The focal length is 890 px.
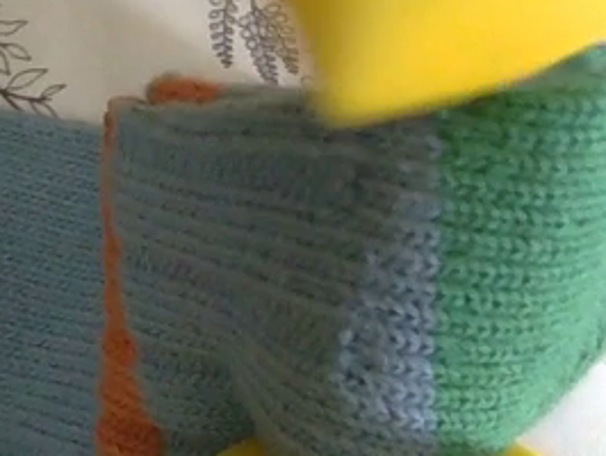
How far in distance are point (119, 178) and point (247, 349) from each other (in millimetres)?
24

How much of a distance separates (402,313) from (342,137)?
0.046 feet

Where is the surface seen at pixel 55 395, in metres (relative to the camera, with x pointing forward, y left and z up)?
(0.112, 0.030, -0.020)

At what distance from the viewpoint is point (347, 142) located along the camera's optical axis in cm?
6.6

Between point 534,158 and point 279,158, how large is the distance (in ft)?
0.067

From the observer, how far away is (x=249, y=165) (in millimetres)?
75

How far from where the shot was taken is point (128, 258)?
92 mm

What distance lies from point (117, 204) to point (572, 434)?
0.228 feet

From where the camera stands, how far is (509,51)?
0.159 ft

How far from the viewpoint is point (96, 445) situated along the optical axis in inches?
4.18

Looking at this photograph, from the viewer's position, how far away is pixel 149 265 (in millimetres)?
89

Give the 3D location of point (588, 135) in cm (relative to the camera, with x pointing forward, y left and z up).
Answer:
(6.5, -2.1, 0.7)

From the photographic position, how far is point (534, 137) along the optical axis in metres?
0.063

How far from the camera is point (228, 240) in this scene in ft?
0.257

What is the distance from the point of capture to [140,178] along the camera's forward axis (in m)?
0.087

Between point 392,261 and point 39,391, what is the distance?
2.50 inches

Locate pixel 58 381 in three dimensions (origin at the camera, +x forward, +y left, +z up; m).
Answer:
(0.113, 0.030, -0.019)
